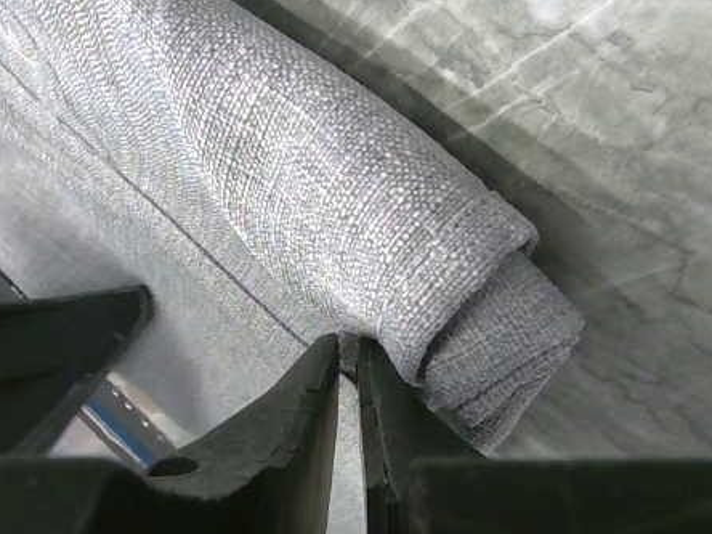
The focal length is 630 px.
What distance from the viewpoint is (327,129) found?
10.7 centimetres

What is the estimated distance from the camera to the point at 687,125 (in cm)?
7.9

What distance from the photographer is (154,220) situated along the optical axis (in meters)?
0.187

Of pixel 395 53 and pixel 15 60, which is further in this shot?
pixel 15 60

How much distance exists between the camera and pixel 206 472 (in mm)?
74

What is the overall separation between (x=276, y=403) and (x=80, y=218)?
0.521ft

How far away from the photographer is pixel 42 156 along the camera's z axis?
0.214 meters

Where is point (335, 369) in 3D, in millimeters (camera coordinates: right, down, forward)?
(-4, 21, 131)

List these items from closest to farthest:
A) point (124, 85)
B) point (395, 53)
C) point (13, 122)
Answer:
1. point (395, 53)
2. point (124, 85)
3. point (13, 122)

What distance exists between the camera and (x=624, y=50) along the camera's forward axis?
0.079 metres

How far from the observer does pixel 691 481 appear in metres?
0.033

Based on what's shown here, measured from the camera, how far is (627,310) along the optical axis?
0.331 ft

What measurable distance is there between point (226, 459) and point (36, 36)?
0.133 meters

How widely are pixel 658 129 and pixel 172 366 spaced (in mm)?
227

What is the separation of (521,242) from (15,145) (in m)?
0.197

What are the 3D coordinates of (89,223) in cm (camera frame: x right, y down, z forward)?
(-9.6, -1.5, 22.8)

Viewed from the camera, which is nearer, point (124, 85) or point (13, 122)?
point (124, 85)

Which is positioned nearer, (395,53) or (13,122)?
(395,53)

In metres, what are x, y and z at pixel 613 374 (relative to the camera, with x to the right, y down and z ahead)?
(0.046, 0.019, 0.111)

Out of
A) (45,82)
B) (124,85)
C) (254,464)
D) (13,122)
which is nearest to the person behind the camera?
(254,464)

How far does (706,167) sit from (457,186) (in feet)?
0.117

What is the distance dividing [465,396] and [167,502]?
0.072 m

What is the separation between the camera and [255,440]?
87mm
